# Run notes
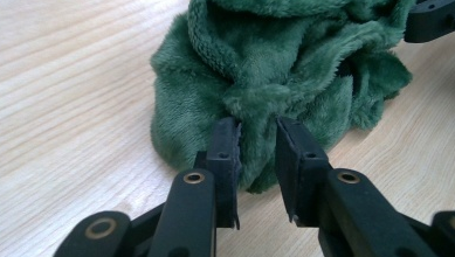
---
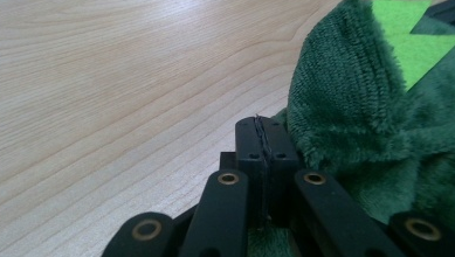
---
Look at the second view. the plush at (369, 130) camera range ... 82 mm
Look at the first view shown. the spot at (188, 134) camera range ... 99 mm
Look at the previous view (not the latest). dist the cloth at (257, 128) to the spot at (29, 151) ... 121 mm
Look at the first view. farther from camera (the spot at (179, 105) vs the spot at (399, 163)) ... the spot at (399, 163)
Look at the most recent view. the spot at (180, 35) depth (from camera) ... 189 mm
